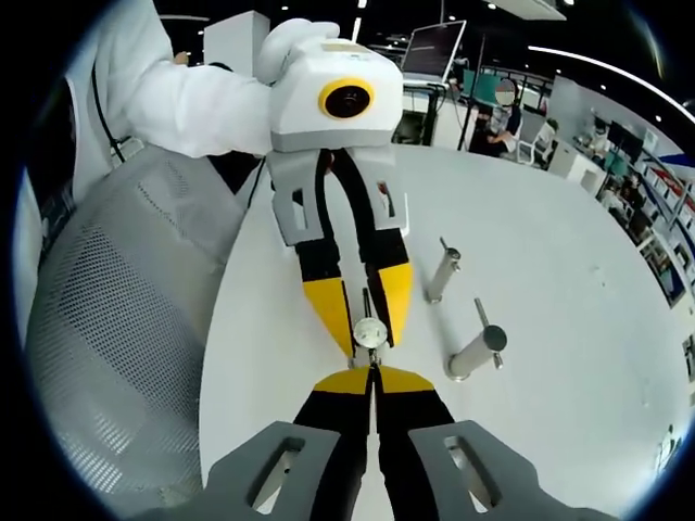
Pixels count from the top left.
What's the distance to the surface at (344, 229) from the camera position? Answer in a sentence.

The camera sees the surface at (344, 229) at a depth of 11.3 inches.

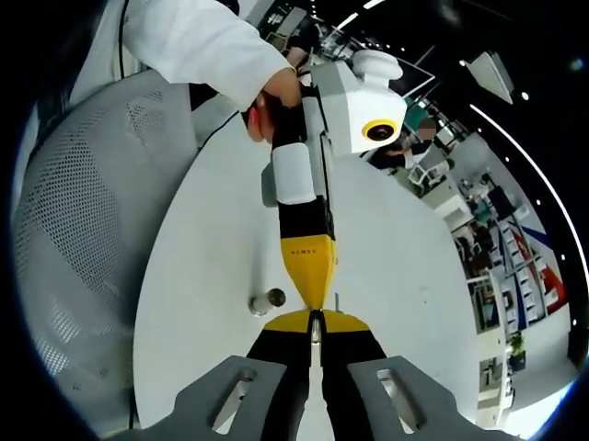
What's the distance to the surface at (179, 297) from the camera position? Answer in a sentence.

The camera sees the surface at (179, 297) at a depth of 7.0 inches.

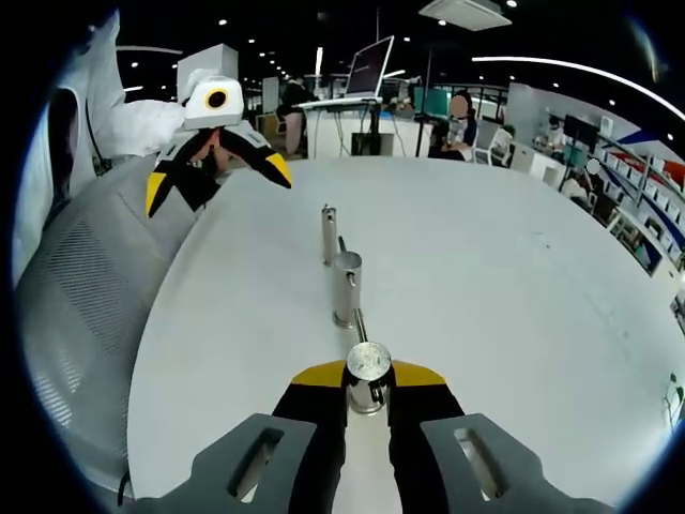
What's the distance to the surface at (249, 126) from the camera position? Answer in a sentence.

The camera sees the surface at (249, 126) at a depth of 9.5 inches.

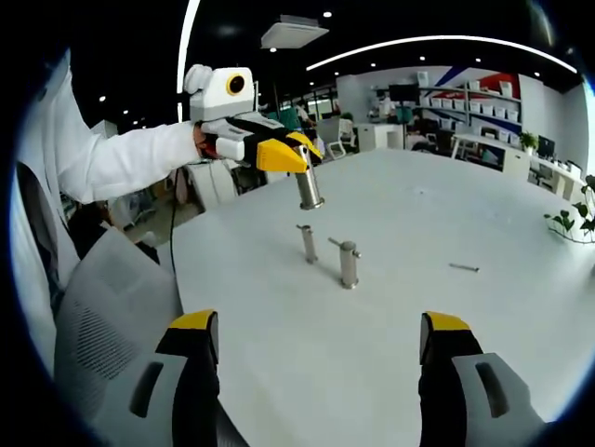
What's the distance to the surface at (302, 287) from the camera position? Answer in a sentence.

The camera sees the surface at (302, 287) at a depth of 10.6 inches.

